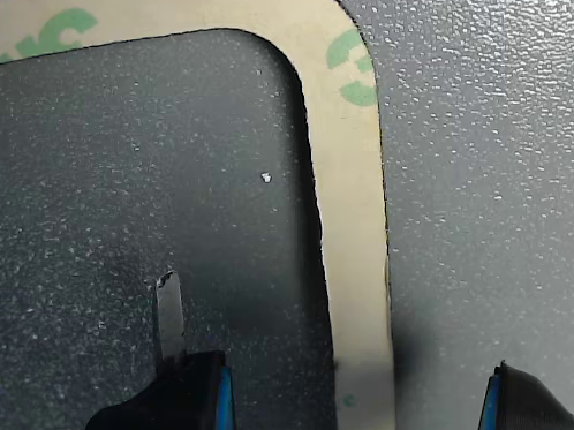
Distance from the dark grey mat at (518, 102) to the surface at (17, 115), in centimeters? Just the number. 8.0
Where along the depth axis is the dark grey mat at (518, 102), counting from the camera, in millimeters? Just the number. 120
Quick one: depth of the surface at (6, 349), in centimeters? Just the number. 14.1
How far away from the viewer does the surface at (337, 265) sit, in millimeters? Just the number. 130
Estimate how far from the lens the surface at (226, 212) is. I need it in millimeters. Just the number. 129
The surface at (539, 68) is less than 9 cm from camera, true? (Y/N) N.
